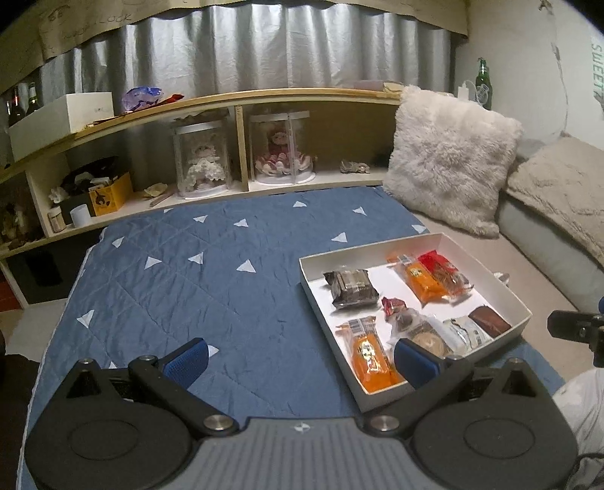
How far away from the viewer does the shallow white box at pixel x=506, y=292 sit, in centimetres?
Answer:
38.8 cm
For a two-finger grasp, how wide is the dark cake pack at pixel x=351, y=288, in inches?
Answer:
2.7 in
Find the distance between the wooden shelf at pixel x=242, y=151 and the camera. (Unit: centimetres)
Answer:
68.6 cm
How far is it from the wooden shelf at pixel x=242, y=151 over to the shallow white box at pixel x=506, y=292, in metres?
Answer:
0.688 m
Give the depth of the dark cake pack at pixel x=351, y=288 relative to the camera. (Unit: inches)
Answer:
16.8 in
